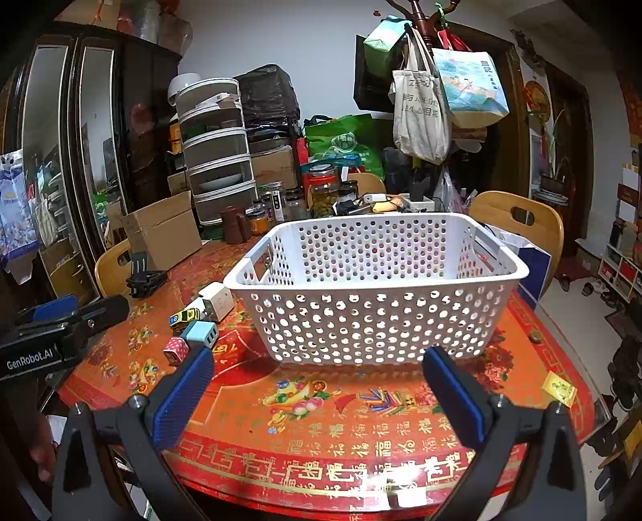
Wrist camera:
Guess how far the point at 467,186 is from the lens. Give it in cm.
About 91 cm from the camera.
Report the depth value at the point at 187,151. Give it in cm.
70 cm or so.
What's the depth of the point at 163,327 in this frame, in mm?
The camera is 398 mm from the point at 163,327.
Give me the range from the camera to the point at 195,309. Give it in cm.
Maybe 37 cm.
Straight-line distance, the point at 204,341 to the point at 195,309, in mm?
My estimate is 76 mm.
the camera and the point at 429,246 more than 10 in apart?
Yes.
